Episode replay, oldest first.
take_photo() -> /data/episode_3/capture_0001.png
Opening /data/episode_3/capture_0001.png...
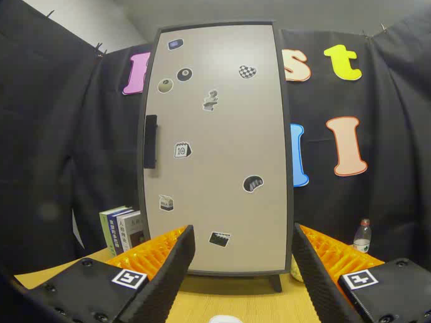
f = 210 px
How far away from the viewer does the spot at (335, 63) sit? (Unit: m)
~0.809 m
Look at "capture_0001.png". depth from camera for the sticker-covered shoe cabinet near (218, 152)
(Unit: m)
~0.490 m
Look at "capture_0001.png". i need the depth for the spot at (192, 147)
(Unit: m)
~0.502 m
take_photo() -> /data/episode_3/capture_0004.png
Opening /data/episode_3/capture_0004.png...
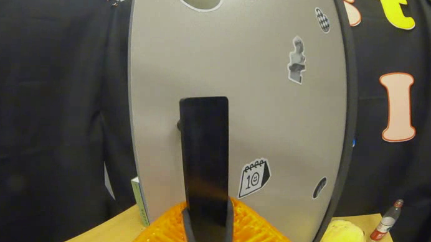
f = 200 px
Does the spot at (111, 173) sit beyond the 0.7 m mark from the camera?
Yes
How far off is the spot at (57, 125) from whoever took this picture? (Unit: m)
~0.846 m
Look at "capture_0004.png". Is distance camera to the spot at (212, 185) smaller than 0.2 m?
Yes
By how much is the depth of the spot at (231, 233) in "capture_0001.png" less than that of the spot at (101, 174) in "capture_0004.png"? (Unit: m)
0.581 m
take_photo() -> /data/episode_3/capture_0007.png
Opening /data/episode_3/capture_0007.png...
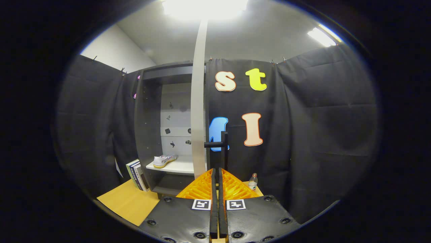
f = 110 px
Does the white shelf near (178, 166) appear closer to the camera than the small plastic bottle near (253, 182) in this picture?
Yes
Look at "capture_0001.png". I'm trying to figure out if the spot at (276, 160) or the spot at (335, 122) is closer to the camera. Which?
The spot at (276, 160)
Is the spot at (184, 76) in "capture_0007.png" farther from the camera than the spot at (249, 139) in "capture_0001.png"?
Yes
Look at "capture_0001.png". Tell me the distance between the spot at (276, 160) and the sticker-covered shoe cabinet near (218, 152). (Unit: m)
~0.140 m
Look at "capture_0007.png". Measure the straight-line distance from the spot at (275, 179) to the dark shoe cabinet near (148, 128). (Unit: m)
~1.143 m
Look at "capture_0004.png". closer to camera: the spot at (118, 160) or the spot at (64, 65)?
The spot at (64, 65)
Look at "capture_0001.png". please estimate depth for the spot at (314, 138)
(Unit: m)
~0.861 m
